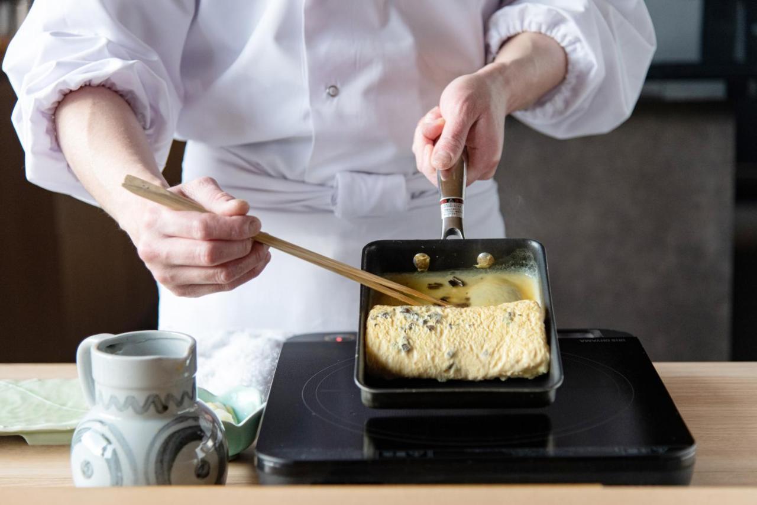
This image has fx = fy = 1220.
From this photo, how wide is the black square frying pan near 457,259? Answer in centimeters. Close to 15.3cm.
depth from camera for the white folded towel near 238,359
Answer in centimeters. Close to 110.4cm.
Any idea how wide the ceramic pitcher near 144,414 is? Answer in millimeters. It's about 113mm across.
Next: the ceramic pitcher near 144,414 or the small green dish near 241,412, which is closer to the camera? The nearer one is the ceramic pitcher.
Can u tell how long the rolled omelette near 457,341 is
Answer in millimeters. That's around 136mm.
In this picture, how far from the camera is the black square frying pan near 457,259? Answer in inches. Looks like 40.6in.
